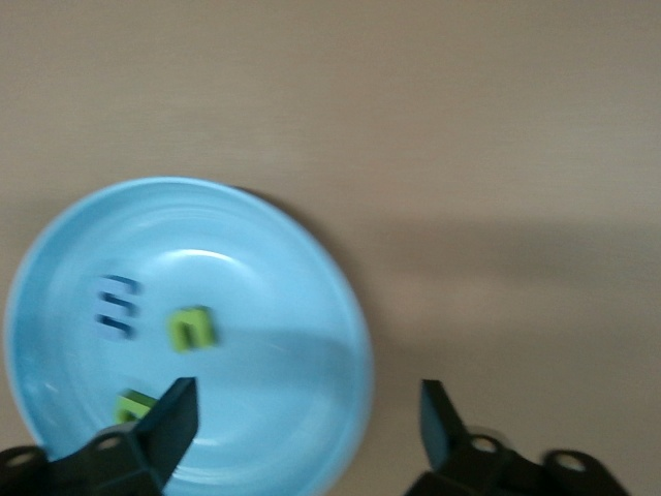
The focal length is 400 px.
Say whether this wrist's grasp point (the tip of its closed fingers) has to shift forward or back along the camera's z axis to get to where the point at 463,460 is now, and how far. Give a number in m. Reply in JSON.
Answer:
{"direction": "back", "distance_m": 0.065}

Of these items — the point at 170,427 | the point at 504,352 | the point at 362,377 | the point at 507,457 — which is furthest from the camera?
the point at 504,352

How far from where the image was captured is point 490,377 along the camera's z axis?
0.225m

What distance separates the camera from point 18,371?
0.727 feet

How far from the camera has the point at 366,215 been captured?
0.219m

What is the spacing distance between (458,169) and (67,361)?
0.251m

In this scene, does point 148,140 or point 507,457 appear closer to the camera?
point 507,457

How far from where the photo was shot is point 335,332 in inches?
8.46

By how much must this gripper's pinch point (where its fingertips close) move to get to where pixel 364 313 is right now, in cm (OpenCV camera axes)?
(2.7, -2.8, 6.1)

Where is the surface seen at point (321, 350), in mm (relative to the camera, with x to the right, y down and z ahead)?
(-7, 54, 222)

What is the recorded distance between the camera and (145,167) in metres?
0.227

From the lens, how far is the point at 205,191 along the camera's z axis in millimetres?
203

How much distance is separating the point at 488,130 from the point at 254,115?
0.407 ft

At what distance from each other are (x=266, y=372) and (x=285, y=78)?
16.3cm

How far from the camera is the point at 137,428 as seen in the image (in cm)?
11.6

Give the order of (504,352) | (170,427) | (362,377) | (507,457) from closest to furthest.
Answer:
(507,457) < (170,427) < (362,377) < (504,352)

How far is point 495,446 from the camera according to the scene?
0.104 m

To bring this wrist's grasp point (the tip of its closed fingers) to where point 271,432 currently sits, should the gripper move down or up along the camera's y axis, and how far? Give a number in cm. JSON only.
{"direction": "down", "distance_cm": 4.3}

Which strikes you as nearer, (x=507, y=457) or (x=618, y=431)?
(x=507, y=457)

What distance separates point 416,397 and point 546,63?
19.1 centimetres

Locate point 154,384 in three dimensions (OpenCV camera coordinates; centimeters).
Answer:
(-10.7, 7.9, 23.8)

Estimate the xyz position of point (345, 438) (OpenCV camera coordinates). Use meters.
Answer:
(0.006, 0.098, 0.210)

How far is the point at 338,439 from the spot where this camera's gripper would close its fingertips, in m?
0.064

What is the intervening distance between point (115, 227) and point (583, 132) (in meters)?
0.254

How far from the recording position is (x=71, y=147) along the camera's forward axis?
9.03 inches

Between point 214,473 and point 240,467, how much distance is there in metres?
0.017
